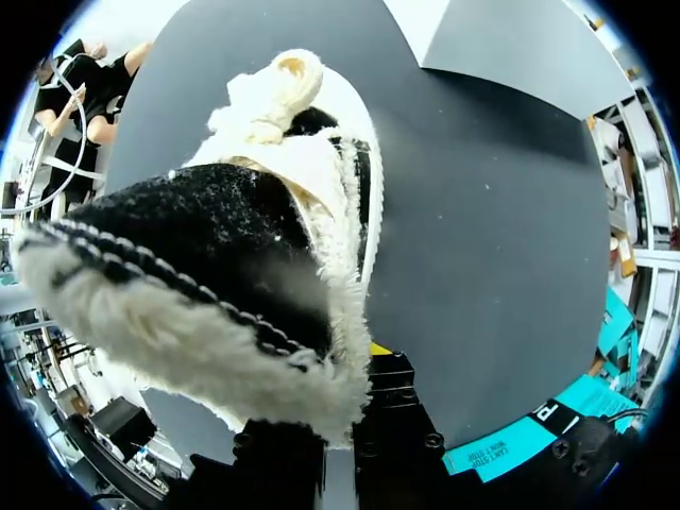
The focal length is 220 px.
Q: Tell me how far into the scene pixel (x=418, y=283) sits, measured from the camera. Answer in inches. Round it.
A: 6 in from the camera.
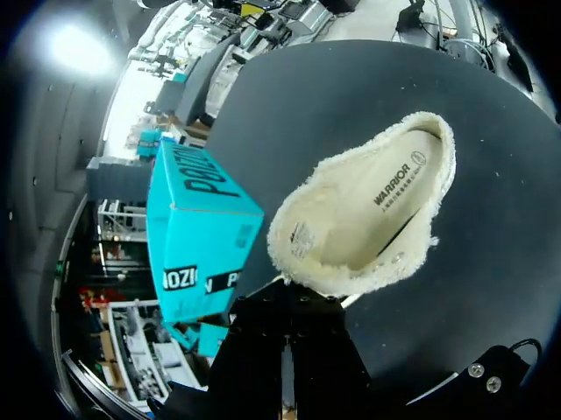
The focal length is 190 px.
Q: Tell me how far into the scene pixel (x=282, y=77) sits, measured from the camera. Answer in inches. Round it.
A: 13 in from the camera.
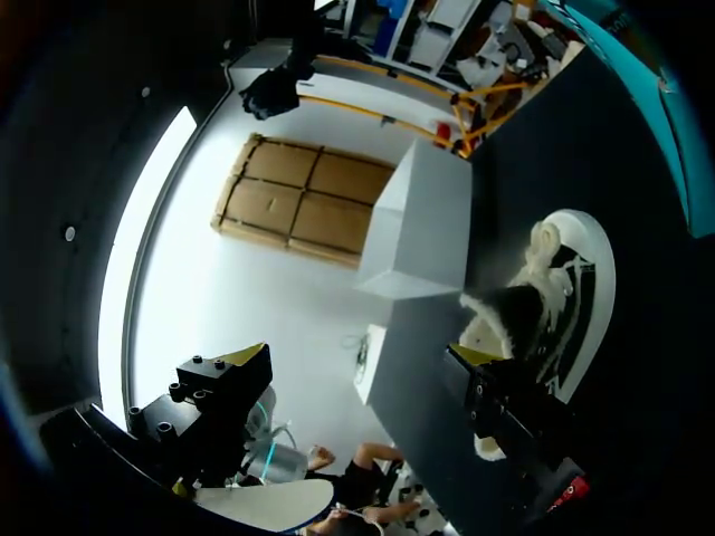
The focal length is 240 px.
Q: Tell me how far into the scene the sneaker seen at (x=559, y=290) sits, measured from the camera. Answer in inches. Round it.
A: 5 in from the camera.
